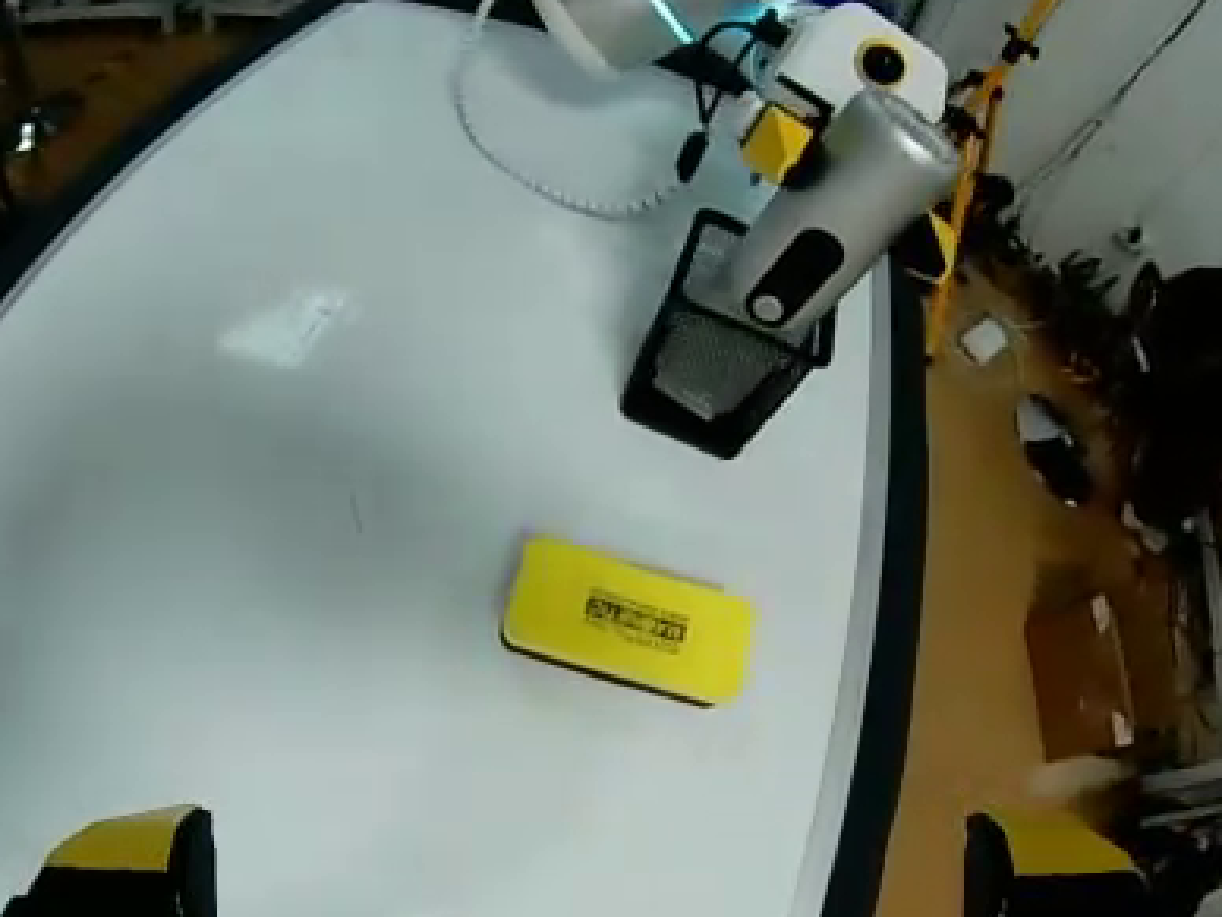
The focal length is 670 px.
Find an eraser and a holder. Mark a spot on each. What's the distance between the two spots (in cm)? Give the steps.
Eraser: at (628, 625), depth ≈ 28.4 cm
Holder: at (707, 367), depth ≈ 30.7 cm
Gap across the image ≈ 12.5 cm
Depth gap = 30.7 - 28.4 = 2.3 cm
Total distance = √(gap across the image² + depth gap²) = √(12.5² + 2.3²) = 12.7 cm
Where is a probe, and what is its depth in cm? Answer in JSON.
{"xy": [823, 237], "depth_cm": 22.5}
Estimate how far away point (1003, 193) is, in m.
1.51
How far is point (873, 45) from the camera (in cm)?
23.7
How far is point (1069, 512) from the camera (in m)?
1.57
